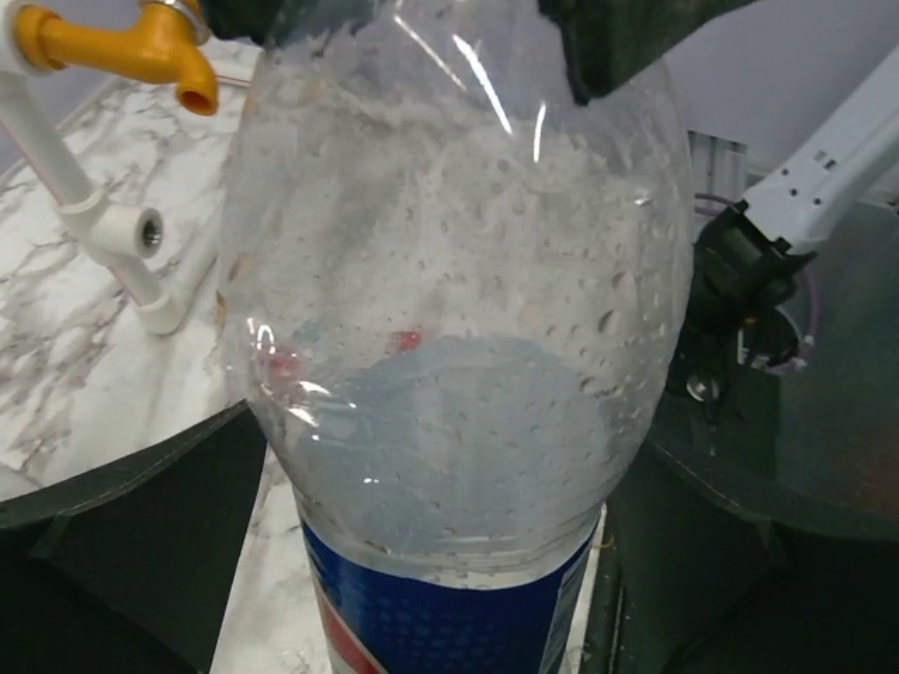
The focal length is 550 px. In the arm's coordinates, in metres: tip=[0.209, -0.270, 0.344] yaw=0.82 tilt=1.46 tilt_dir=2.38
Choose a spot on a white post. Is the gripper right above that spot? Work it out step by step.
White post: pixel (113, 239)
Spot straight below the gripper: (414, 605)
Offset right in the picture ≈ -0.223 m
Offset up in the picture ≈ 0.210 m
Picture right, in the arm's axes = (cos(yaw), sin(yaw)) = (cos(0.82), sin(0.82)) = (0.682, 0.731)
Picture up, in the arm's axes = (-sin(yaw), cos(yaw)) = (-0.731, 0.682)
Move = offset right × picture right + offset up × picture up = -0.223 × (0.682, 0.731) + 0.210 × (-0.731, 0.682) = (-0.306, -0.020) m
Target = tip + move = (0.209, -0.270) + (-0.306, -0.020) = (-0.097, -0.290) m
Distance to move = √((-0.306)² + (-0.020)²) = 0.307 m
Lined up (within 0.02 m)? 0.307 ≥ 0.02, so no
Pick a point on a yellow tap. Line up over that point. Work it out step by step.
Yellow tap: pixel (141, 42)
Spot straight below the gripper: (414, 605)
Offset right in the picture ≈ -0.147 m
Offset up in the picture ≈ 0.206 m
Picture right, in the arm's axes = (cos(yaw), sin(yaw)) = (cos(0.82), sin(0.82)) = (0.682, 0.731)
Picture up, in the arm's axes = (-sin(yaw), cos(yaw)) = (-0.731, 0.682)
Move = offset right × picture right + offset up × picture up = -0.147 × (0.682, 0.731) + 0.206 × (-0.731, 0.682) = (-0.251, 0.033) m
Target = tip + move = (0.209, -0.270) + (-0.251, 0.033) = (-0.042, -0.237) m
Distance to move = √((-0.251)² + 0.033²) = 0.253 m
Lined up before moving (within 0.02 m)? 0.253 ≥ 0.02, so no
